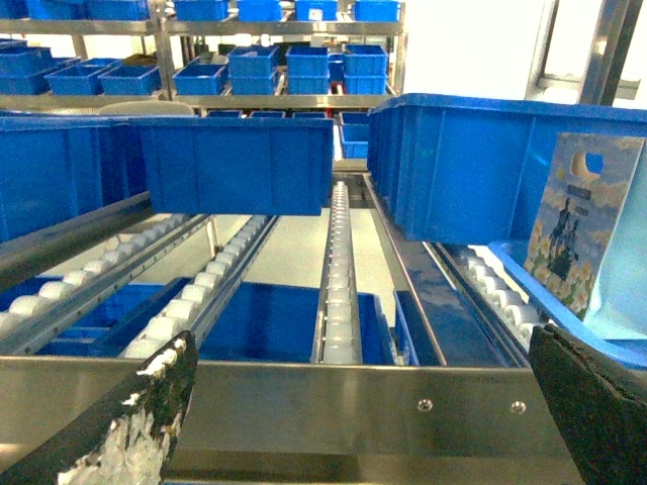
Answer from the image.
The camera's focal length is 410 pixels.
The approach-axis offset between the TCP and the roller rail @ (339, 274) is 32 cm.
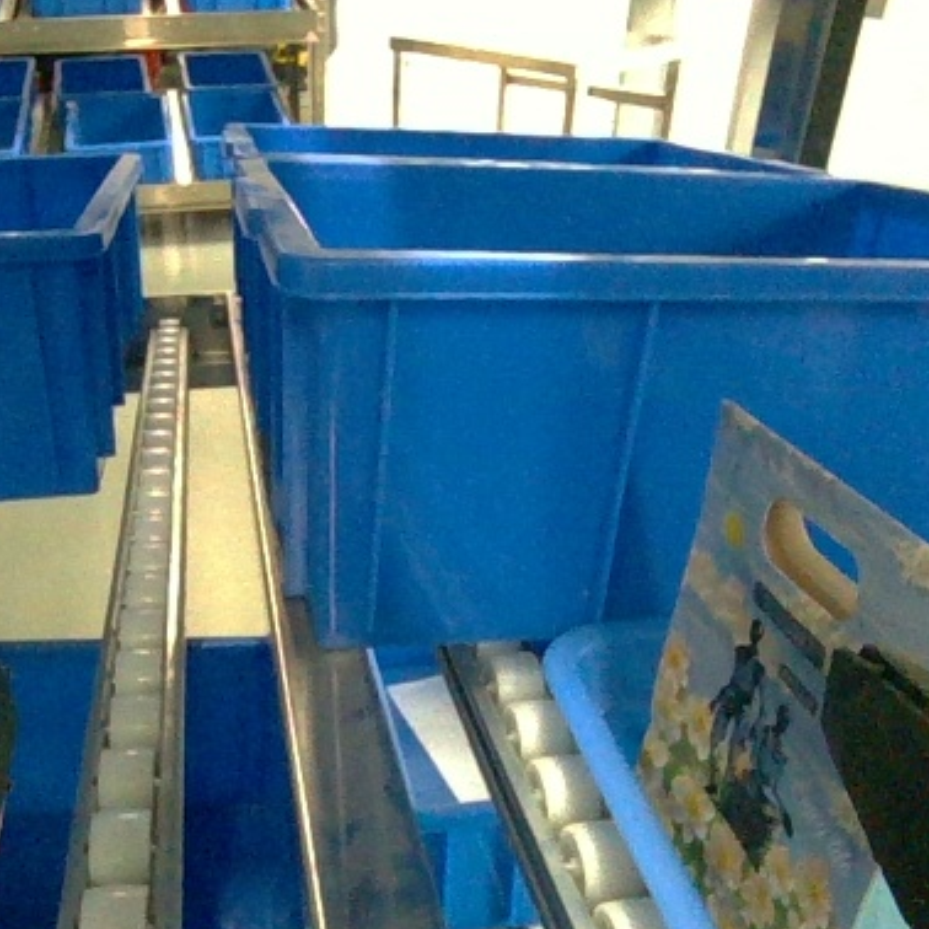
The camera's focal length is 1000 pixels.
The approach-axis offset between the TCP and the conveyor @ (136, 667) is 28 cm.
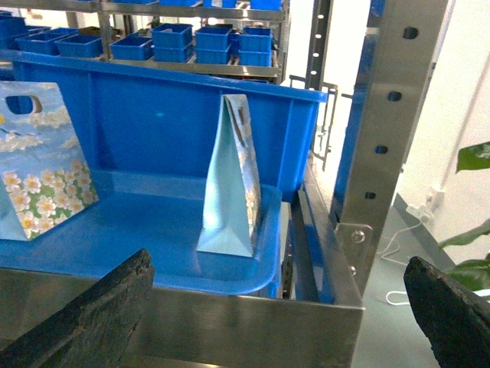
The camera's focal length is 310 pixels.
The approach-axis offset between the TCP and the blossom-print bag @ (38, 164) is 21 cm.
